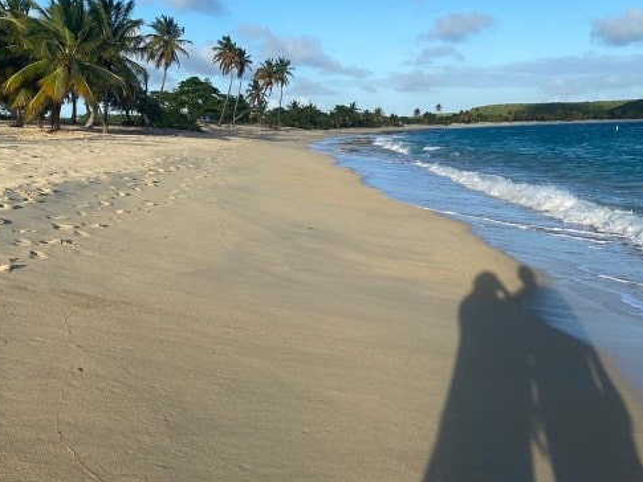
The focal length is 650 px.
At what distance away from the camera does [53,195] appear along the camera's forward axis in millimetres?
9479

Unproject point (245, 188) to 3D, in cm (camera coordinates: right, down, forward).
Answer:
(-170, -118, 1449)

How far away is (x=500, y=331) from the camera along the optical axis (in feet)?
19.0

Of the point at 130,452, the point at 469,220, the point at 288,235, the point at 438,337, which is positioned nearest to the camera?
the point at 130,452

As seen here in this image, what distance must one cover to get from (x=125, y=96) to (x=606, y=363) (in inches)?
1408

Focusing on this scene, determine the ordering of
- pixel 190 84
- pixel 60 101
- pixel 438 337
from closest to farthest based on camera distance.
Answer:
pixel 438 337
pixel 60 101
pixel 190 84

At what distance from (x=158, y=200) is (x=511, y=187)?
1164 cm

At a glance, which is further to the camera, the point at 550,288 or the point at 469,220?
the point at 469,220

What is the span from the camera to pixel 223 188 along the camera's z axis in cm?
1384

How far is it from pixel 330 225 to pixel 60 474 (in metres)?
8.08

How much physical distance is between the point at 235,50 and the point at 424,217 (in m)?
67.3

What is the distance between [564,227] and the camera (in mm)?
12774

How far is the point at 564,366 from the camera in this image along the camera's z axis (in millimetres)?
5021

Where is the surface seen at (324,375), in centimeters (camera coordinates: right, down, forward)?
(2, 87, 424)

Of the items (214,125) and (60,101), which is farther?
(214,125)

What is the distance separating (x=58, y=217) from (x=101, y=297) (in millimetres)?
3178

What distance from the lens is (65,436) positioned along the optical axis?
296 cm

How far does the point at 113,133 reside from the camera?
36.0 meters

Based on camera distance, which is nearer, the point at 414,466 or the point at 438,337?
the point at 414,466

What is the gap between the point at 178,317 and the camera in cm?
492

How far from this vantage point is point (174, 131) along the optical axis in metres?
46.9

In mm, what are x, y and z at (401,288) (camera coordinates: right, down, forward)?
(851, 503, 7012)

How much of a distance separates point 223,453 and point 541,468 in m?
1.61
